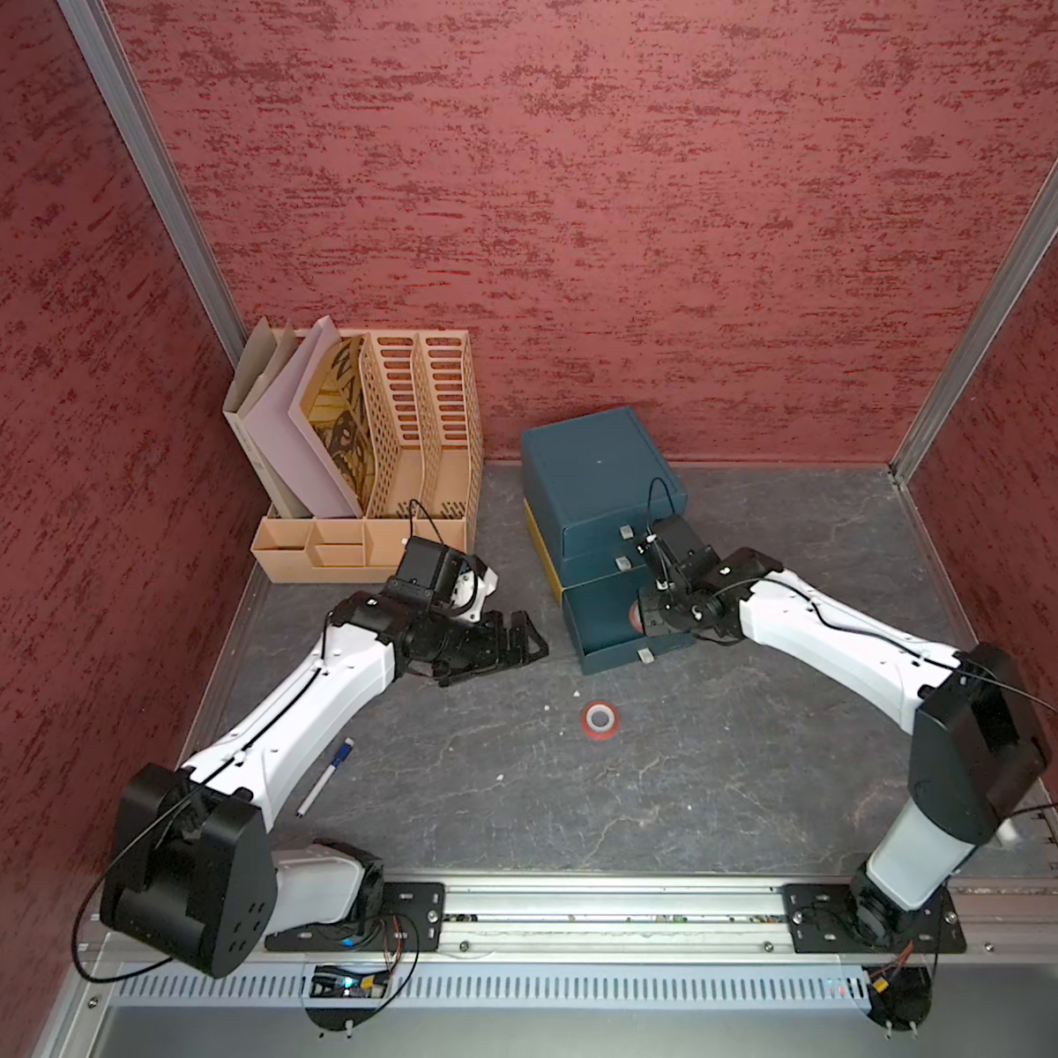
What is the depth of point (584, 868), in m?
0.794
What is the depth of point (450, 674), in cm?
71.9
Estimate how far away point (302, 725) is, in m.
0.481
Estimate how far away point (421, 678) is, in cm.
72.0
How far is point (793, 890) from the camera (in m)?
0.773
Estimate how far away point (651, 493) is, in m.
0.699
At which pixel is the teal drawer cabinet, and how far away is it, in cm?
(592, 485), 90.4 cm
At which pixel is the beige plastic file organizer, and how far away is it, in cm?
(412, 476), 119.3 cm
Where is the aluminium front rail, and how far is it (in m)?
(494, 920), 0.765 m
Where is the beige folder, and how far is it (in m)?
(280, 503), 1.010 m
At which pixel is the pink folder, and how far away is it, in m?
(306, 488), 1.007 m
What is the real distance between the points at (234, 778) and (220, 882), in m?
0.062
